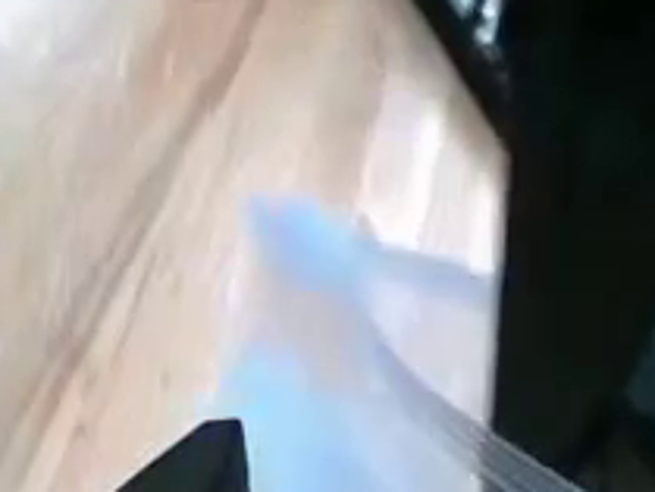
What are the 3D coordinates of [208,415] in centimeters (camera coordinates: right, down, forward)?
(-3.9, 5.5, 32.6)

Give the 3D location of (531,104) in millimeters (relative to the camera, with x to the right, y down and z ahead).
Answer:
(24, -17, 123)

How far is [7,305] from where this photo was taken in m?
0.269

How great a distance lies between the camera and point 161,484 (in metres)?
0.085

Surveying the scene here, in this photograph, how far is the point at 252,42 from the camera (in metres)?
0.411

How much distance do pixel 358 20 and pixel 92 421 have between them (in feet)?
0.914

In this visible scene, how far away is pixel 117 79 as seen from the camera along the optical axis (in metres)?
0.335

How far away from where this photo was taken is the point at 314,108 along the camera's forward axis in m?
0.439

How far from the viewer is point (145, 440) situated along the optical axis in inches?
11.71

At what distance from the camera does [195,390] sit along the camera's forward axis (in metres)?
0.323

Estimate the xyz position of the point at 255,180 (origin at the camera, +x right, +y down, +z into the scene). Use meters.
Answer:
(-0.027, -0.024, 0.386)

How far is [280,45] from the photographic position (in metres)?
0.431

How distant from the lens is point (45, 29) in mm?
313
